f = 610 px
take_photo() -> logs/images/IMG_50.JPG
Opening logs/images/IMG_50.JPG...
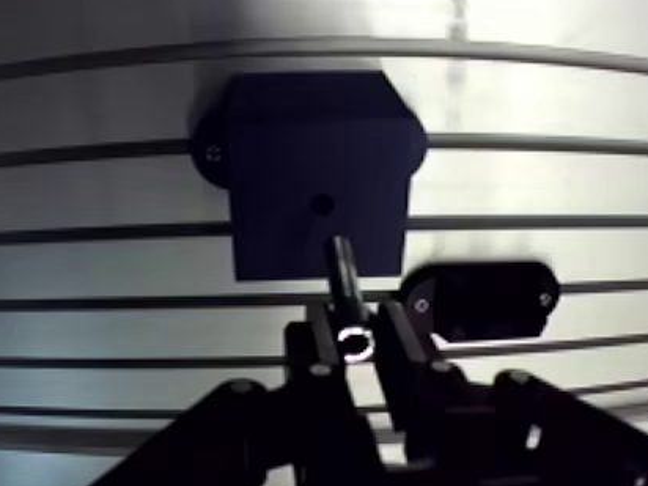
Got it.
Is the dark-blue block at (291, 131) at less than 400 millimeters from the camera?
Yep
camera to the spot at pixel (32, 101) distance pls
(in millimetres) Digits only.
278
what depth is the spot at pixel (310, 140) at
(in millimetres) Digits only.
232
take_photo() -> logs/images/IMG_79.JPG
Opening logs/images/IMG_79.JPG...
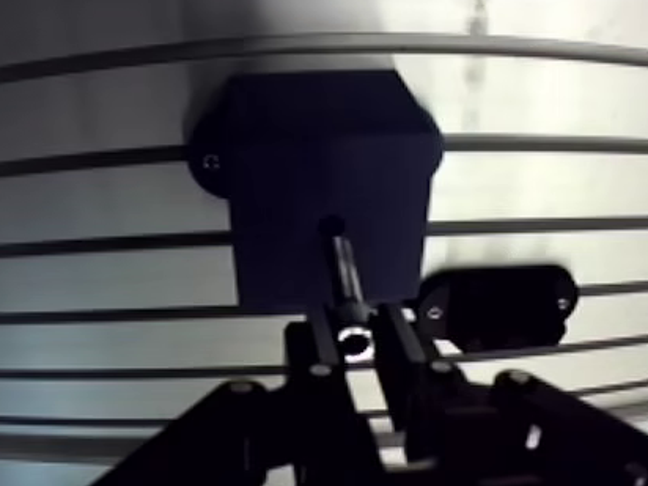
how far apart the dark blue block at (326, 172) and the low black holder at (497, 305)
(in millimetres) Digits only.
168
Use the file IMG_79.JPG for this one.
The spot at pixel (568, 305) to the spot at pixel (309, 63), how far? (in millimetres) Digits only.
212
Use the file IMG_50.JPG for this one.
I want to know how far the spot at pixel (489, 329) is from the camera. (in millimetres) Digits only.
350
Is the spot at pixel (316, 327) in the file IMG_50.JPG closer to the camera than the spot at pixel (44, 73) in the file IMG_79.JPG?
Yep
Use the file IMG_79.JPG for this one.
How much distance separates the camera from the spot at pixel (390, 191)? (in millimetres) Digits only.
219
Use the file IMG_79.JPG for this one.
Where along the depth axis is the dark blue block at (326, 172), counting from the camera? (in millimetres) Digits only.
211
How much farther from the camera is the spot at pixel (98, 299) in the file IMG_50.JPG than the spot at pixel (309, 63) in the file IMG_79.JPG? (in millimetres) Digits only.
95
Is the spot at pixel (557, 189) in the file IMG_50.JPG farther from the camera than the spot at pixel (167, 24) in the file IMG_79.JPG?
Yep
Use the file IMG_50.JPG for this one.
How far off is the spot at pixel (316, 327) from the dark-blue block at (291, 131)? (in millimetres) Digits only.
96
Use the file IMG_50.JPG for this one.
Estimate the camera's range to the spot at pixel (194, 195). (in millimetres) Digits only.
318
